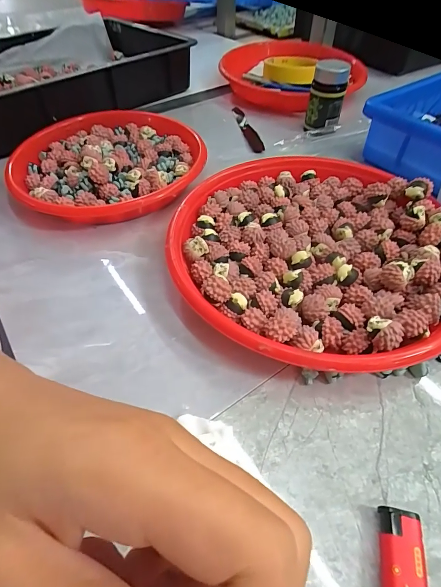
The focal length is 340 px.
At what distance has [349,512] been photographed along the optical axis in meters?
0.173

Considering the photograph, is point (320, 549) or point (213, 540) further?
point (320, 549)

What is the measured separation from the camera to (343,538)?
0.166 m

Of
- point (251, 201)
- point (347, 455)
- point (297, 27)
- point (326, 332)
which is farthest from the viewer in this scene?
point (297, 27)

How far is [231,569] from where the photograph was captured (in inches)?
2.55

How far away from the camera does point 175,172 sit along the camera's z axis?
35.3cm

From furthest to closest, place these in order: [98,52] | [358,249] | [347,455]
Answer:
[98,52], [358,249], [347,455]

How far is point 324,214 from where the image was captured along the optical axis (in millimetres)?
307

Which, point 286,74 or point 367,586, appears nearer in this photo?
point 367,586

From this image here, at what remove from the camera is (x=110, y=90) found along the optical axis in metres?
0.451

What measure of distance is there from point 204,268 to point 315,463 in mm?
149

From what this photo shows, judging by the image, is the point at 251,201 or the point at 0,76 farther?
the point at 0,76

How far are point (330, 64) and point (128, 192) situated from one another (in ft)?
0.960

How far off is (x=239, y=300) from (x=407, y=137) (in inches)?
10.16

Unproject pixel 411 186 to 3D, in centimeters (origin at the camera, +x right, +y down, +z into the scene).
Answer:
(16.8, -9.5, 29.9)

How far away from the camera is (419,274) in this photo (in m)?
0.240

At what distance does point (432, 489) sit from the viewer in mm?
180

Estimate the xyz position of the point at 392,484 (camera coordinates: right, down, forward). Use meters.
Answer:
(0.092, 0.102, 0.181)

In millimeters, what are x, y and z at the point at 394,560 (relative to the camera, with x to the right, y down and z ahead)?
(78, 120, 152)

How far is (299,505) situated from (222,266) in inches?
6.34

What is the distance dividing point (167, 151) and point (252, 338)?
0.888ft

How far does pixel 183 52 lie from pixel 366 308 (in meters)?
0.486

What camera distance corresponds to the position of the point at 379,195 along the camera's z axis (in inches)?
11.80
